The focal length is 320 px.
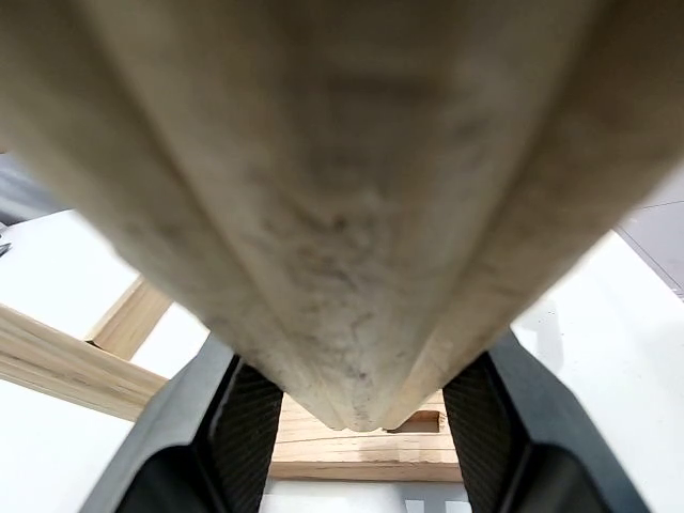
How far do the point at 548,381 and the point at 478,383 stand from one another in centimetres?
1.2

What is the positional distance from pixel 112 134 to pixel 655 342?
12.99 inches

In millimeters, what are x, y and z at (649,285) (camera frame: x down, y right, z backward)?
(7, 254, -276)

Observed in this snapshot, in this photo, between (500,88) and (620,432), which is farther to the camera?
(620,432)

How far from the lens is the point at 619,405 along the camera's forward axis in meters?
0.215

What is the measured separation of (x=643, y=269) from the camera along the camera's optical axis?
0.288 metres

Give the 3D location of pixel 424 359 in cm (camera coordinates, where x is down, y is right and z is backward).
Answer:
(1.7, 1.5, -6.5)

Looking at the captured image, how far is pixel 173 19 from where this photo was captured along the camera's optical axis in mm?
28

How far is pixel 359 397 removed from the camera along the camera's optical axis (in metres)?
0.080

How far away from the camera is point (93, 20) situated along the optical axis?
0.095 ft

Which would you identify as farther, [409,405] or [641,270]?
[641,270]

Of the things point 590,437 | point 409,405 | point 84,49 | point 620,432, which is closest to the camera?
point 84,49

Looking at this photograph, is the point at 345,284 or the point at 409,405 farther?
the point at 409,405

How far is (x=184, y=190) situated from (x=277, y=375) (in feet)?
0.152

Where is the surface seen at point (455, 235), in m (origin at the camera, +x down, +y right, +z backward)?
(-0.005, 0.013, -0.040)

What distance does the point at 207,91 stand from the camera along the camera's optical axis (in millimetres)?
31

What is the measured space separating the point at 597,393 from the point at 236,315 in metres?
0.265

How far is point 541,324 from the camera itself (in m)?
0.275

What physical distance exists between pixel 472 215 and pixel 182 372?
0.061 meters

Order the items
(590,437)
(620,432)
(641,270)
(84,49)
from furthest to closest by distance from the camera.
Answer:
(641,270)
(620,432)
(590,437)
(84,49)

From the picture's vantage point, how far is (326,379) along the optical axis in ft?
0.232

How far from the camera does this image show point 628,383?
0.734ft
